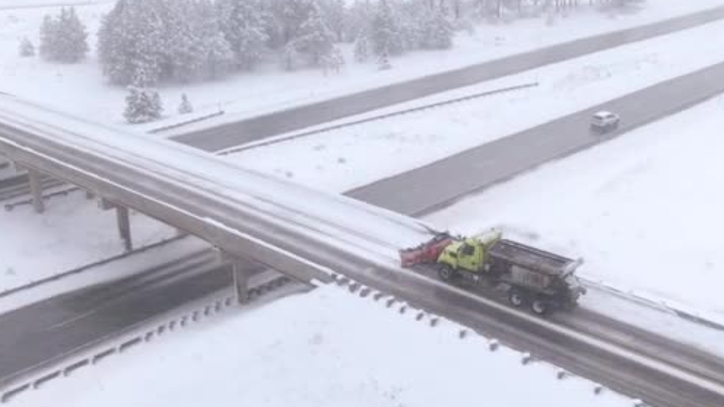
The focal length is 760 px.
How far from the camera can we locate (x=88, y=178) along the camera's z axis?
142 ft

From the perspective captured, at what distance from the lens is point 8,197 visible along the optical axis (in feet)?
169

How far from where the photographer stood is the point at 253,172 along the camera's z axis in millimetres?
44050

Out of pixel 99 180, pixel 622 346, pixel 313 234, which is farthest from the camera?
pixel 99 180

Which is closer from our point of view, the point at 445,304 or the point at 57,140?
the point at 445,304

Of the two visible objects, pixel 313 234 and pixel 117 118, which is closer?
pixel 313 234

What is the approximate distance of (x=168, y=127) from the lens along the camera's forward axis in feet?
206

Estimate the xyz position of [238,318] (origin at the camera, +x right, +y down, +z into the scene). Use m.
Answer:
(-5.06, 4.73, 31.05)

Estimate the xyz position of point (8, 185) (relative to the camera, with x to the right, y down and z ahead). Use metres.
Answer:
(-24.92, -1.23, 53.44)

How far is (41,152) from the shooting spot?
48142mm

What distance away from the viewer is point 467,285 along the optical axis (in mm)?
30548

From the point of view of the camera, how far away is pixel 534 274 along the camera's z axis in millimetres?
27930

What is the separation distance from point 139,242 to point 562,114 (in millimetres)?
36630

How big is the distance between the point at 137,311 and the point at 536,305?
20279 millimetres

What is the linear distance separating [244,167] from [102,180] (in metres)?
7.98

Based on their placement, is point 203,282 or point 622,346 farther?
point 203,282

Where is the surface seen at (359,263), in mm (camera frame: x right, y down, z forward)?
(-94, 2572, 32484)

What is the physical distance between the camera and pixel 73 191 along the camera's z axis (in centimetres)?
5153

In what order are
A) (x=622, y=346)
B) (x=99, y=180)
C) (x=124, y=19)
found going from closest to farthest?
(x=622, y=346)
(x=99, y=180)
(x=124, y=19)

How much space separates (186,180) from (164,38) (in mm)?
40145

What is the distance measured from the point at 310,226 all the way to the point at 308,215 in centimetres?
158

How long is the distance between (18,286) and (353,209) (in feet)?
61.8

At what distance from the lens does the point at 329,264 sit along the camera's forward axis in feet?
106
